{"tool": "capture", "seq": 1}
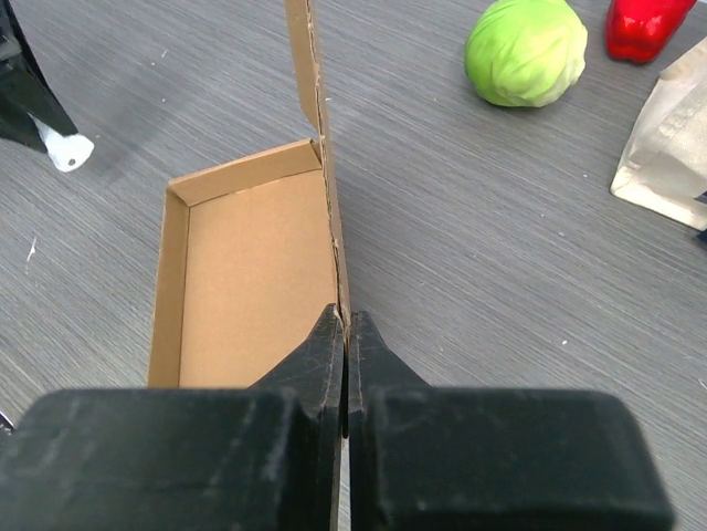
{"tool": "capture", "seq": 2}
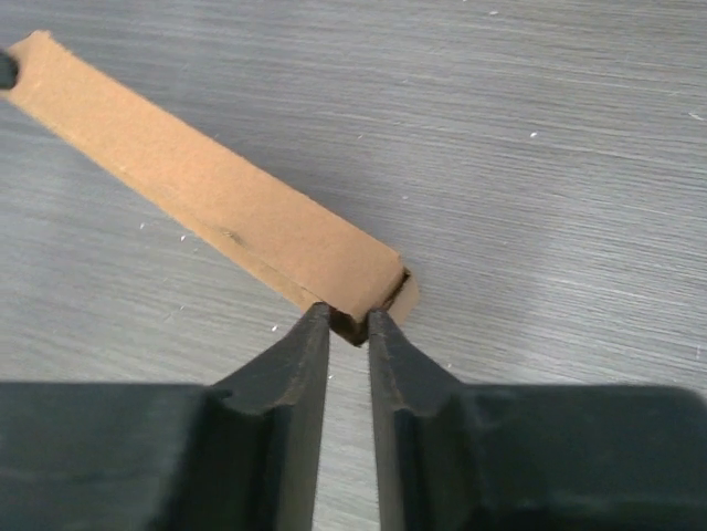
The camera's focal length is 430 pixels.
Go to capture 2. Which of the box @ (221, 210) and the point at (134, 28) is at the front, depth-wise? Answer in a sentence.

Pretty sure it's the box @ (221, 210).

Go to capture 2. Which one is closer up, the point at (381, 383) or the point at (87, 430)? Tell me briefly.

The point at (87, 430), by the look of it.

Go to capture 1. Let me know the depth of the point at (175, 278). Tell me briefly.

Maybe 336 millimetres.

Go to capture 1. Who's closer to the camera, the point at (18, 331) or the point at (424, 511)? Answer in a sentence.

The point at (424, 511) is nearer.

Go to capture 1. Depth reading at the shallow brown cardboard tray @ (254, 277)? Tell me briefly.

332 millimetres from the camera.

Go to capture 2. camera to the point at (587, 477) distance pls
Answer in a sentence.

Its depth is about 30 millimetres.

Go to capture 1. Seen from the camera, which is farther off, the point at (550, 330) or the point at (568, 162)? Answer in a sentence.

That's the point at (568, 162).

